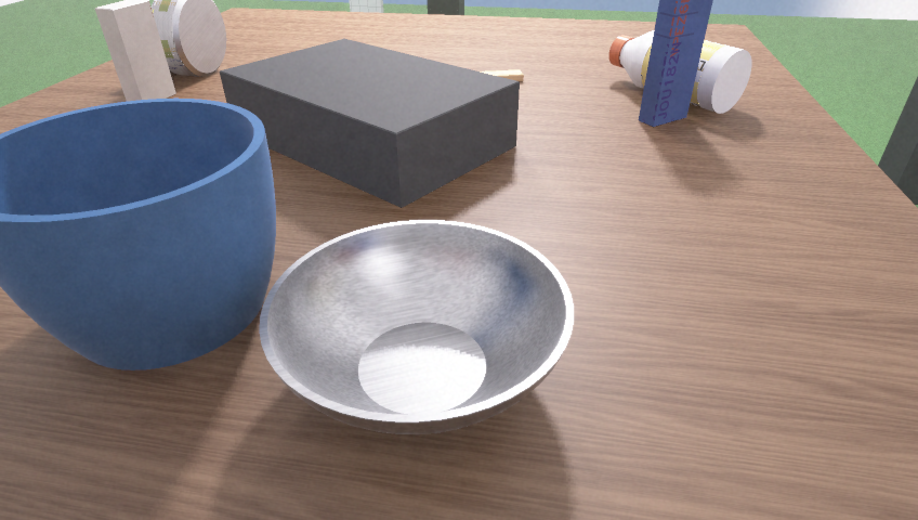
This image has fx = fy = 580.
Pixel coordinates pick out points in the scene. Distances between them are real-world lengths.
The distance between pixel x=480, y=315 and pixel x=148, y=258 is 14.6 cm.
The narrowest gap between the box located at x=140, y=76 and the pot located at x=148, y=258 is 26.7 cm.
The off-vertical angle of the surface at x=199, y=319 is 15 deg.
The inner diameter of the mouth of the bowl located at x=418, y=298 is 12.3 cm.
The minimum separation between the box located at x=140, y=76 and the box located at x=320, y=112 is 12.1 cm.
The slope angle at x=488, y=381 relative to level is 36 deg.
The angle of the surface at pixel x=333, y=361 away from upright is 50 deg.
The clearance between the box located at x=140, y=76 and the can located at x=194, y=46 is 1.9 cm.
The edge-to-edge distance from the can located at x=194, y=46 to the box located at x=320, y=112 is 14.5 cm.
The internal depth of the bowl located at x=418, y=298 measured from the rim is 3.8 cm.
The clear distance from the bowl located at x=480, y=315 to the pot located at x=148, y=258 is 1.7 cm.
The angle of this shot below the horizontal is 35 deg.
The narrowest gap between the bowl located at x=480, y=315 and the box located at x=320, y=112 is 8.5 cm.
